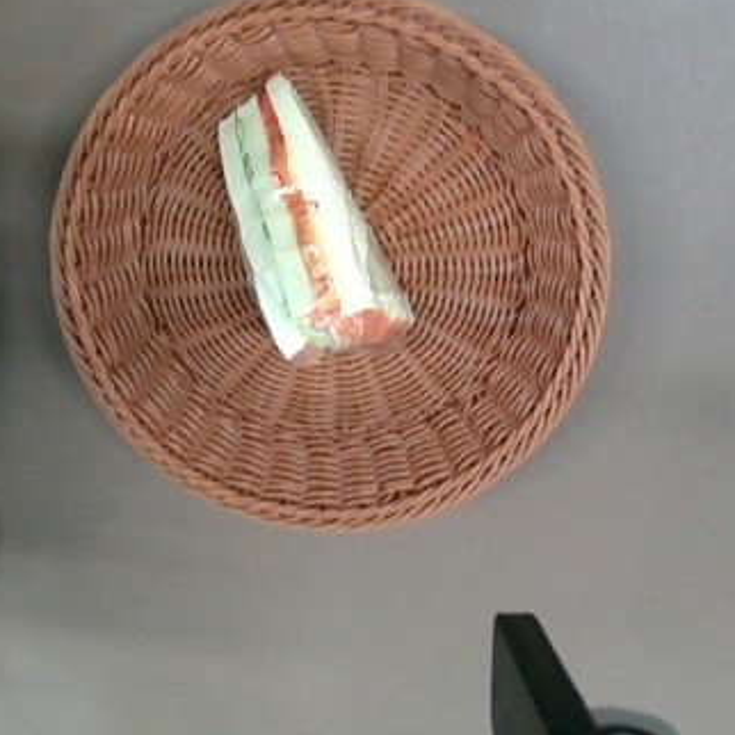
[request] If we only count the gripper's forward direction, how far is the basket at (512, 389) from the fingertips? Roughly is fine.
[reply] ~0.34 m
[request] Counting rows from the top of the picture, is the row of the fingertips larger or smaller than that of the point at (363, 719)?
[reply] smaller
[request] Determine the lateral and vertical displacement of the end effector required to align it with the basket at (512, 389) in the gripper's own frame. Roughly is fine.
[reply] 0.10 m to the right / 0.04 m down
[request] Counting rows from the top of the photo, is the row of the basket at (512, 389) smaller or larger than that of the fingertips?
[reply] smaller
